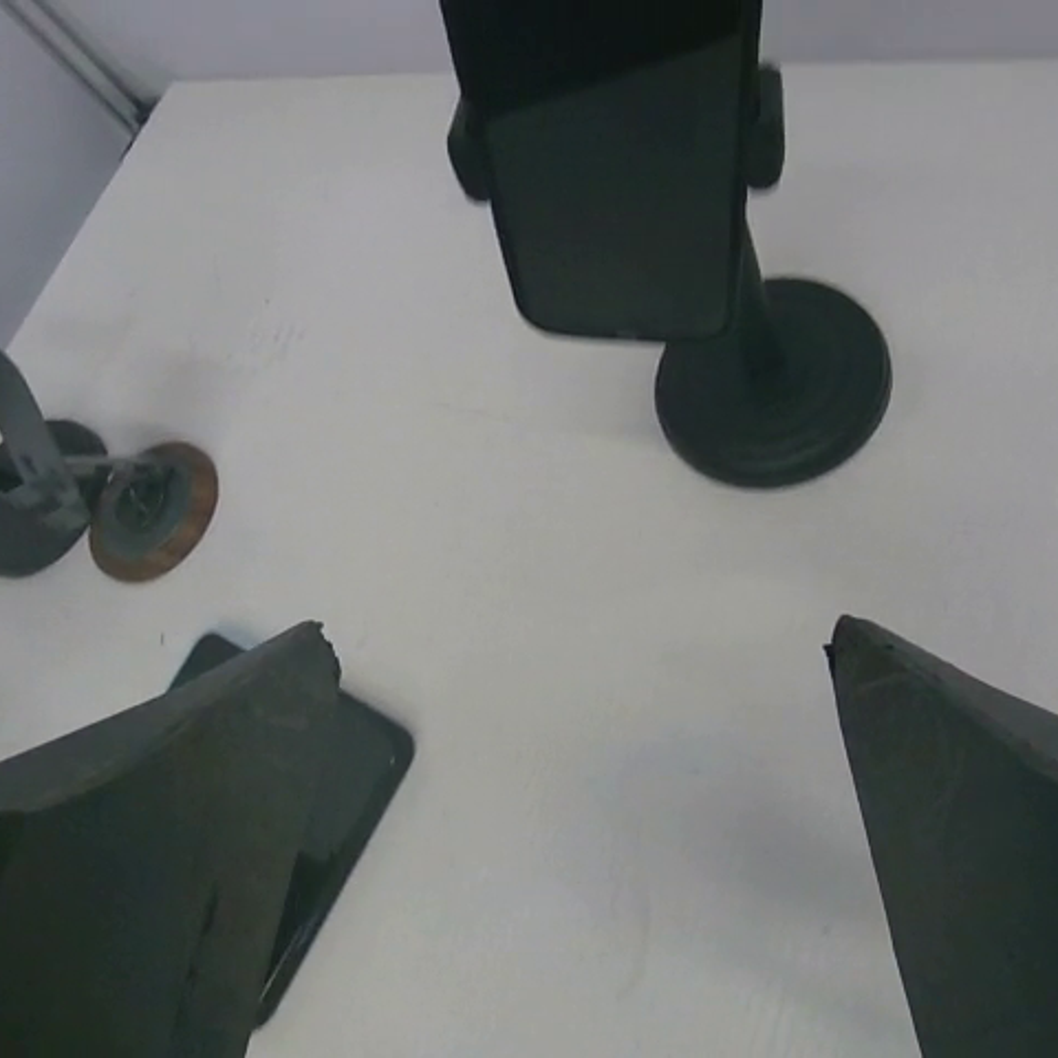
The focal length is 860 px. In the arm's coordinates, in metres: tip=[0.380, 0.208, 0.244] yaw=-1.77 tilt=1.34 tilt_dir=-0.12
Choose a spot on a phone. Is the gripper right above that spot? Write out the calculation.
Phone: at (611, 109)
Going straight down, the gripper lands at: (775, 815)
Offset right in the image ≈ 0.005 m (measured parallel to the ground, though from here the point appears left of the landing spot)
Offset up in the image ≈ 0.142 m
Image right, in the arm's axes = (cos(yaw), sin(yaw)) = (cos(-1.77), sin(-1.77)) = (-0.198, -0.980)
Image up, in the arm's axes = (-sin(yaw), cos(yaw)) = (0.980, -0.198)
Move = offset right * image right + offset up * image up = 0.005 * (-0.198, -0.980) + 0.142 * (0.980, -0.198) = (0.138, -0.033) m
New position = tip + move = (0.380, 0.208) + (0.138, -0.033) = (0.518, 0.175) m
Length of the move = sqrt(0.138^2 + (-0.033)^2) = 0.142 m
Lined up (within 0.02 m)? 0.142 >= 0.02, so no
